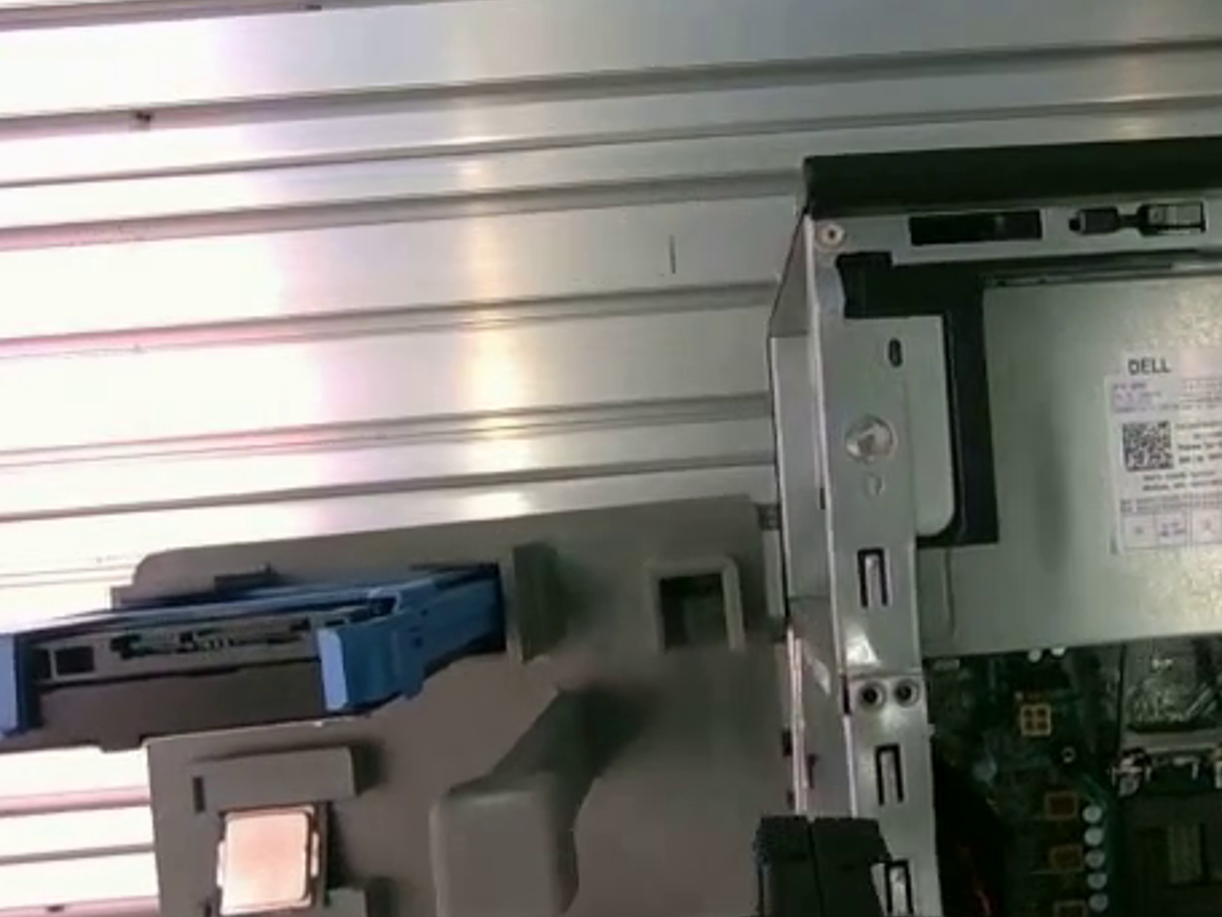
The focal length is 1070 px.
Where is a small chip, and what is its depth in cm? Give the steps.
Position in the image: (272, 862)
Edge pixels: (270, 808), (270, 912)
Span in pixels = 912 − 808 = 104 px
Actual span ≈ 3.3 cm
Distance from the camera = focal length × actual span / span in pixels = 1070 × 3.3 / 104 = 34.0 cm
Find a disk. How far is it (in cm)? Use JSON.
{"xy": [218, 655], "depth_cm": 22.0}
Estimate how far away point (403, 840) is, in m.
0.363
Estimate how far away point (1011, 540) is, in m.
0.221
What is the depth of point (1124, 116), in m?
0.390
